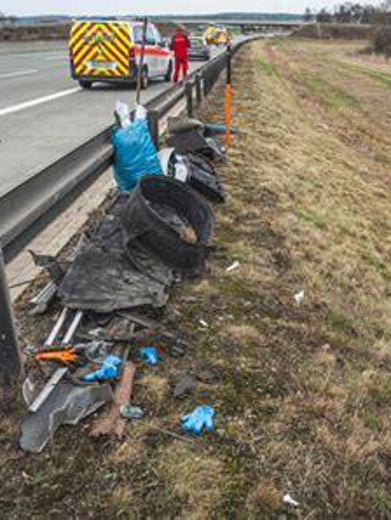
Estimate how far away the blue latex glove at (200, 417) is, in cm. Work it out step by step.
Edge pixels: (180, 419), (214, 419)
Real span ≈ 19.9 cm
Span in the image = 214 − 180 = 34 px
Focal length ≈ 530 px
Distance from the camera = focal length × real span / span in the image = 530 × 19.9 / 34 = 310.2 cm
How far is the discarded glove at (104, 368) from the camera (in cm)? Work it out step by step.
Edge pixels: (88, 381), (118, 356)
Real span ≈ 24.6 cm
Span in the image = √((118 − 88)² + (381 − 356)²) = 39 px
Distance from the camera = focal length × real span / span in the image = 530 × 24.6 / 39 = 334.3 cm
